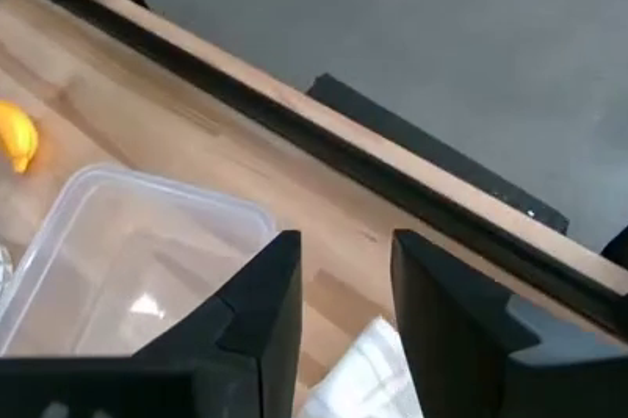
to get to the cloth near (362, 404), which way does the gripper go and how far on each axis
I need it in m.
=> right by 0.024 meters, down by 0.184 meters, forward by 0.135 meters
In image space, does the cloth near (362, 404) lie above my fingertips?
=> no
